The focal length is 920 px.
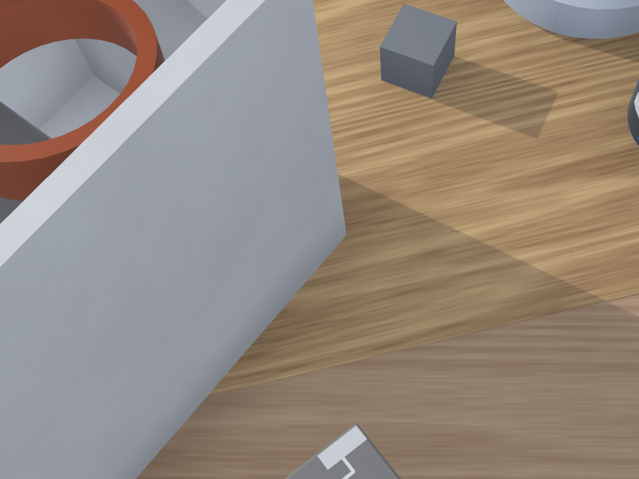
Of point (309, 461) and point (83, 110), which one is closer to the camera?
point (309, 461)

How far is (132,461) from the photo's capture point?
446 mm

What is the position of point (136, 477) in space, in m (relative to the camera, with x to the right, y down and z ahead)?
(-0.092, 0.119, 0.461)

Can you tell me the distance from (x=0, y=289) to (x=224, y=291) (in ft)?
0.49

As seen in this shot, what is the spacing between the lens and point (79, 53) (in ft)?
1.78

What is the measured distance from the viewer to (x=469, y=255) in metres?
0.50

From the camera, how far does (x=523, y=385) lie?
465mm

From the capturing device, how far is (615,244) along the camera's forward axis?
492 millimetres

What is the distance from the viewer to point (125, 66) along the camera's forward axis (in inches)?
19.90

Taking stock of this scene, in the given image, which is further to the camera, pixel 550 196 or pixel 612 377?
pixel 550 196

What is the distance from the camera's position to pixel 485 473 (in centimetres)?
44.9

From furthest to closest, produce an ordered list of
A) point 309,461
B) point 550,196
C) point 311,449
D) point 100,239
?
point 550,196 → point 311,449 → point 100,239 → point 309,461

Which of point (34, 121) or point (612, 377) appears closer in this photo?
point (612, 377)

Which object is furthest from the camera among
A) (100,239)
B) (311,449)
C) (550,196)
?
(550,196)

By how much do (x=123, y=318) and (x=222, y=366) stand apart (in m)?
0.12

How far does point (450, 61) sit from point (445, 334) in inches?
6.67

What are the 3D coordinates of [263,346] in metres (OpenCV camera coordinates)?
(-0.029, 0.056, 0.486)

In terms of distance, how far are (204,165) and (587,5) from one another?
0.941 feet

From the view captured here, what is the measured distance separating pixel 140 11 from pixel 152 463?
0.23 metres

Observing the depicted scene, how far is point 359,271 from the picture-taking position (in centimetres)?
49.9

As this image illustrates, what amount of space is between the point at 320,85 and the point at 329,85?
179 millimetres

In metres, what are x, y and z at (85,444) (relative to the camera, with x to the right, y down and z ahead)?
(-0.099, 0.087, 0.390)

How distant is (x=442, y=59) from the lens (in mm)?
525
